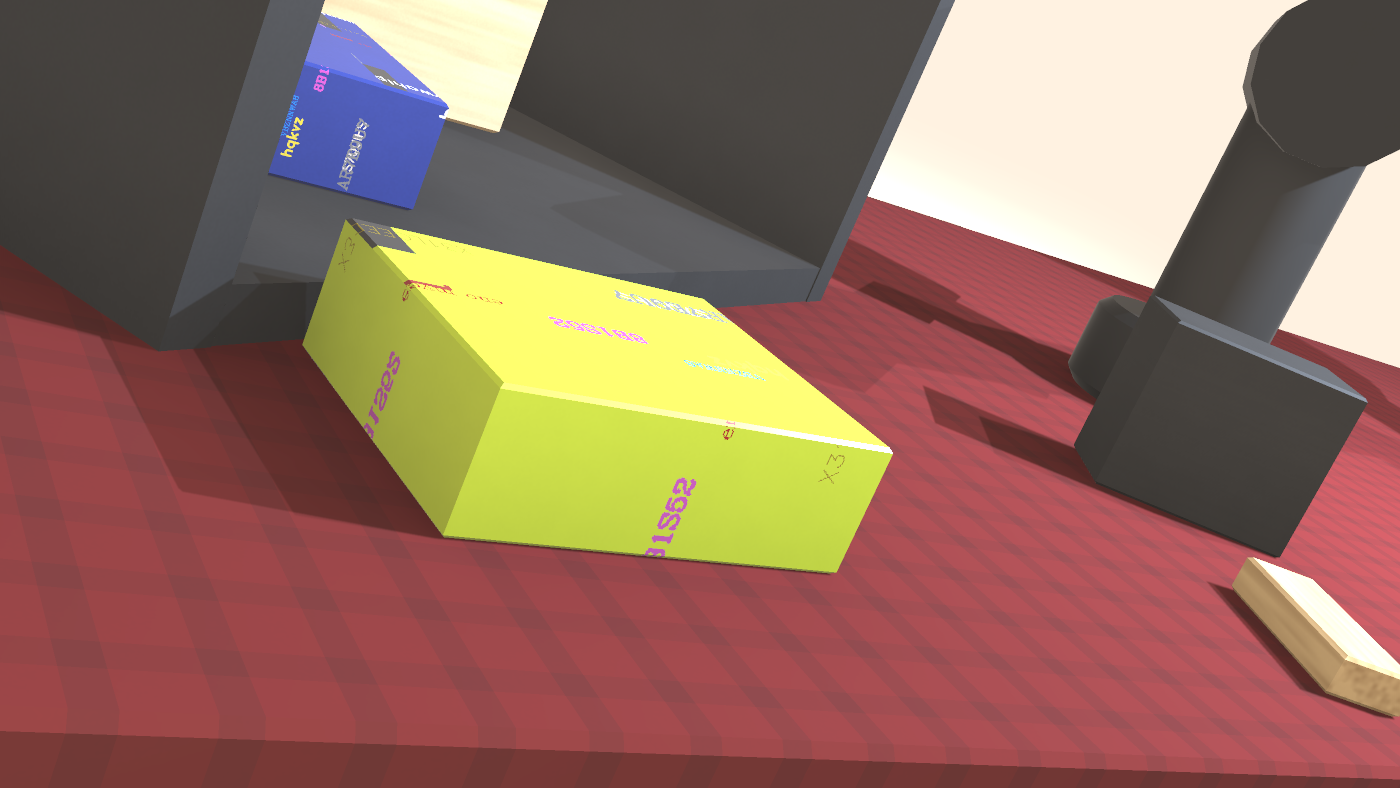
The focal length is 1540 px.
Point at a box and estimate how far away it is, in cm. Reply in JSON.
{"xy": [584, 409], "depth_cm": 25.6}
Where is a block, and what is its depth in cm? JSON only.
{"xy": [1321, 636], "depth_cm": 37.2}
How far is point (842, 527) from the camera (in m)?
0.303
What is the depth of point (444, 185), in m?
0.427
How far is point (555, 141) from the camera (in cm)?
56.1
